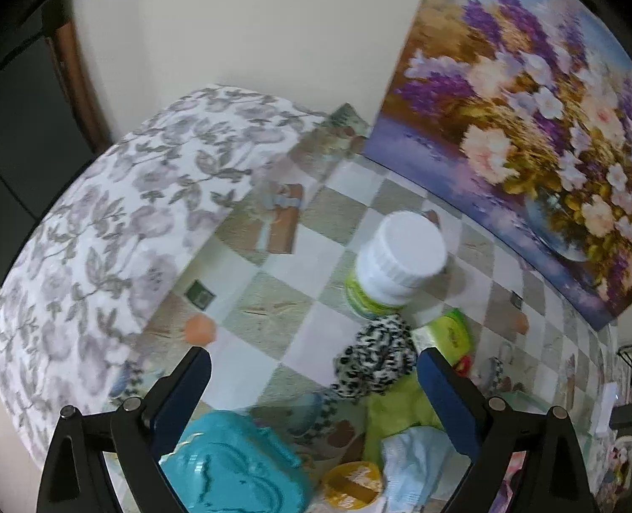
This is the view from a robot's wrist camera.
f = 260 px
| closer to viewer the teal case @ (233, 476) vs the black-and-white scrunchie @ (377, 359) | The teal case |
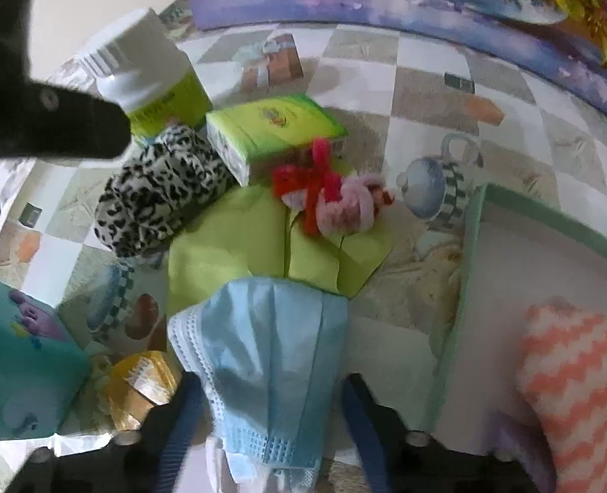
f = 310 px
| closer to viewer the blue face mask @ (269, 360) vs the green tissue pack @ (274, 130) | The blue face mask |
